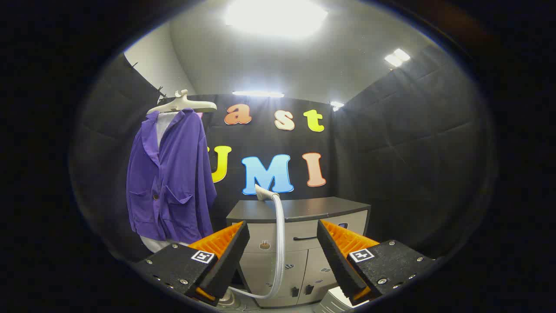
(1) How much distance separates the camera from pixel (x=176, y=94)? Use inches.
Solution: It's 18.0 in away.
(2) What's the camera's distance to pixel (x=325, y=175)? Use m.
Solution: It's roughly 1.072 m from the lens.
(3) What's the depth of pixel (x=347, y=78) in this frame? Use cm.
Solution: Approximately 219.4 cm.
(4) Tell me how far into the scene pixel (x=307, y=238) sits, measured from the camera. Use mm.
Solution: Pixel (x=307, y=238) sits about 413 mm away.
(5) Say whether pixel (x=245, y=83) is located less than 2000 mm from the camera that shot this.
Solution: no
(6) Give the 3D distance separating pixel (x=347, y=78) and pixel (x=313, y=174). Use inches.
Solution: Roughly 101.3 in in a straight line.
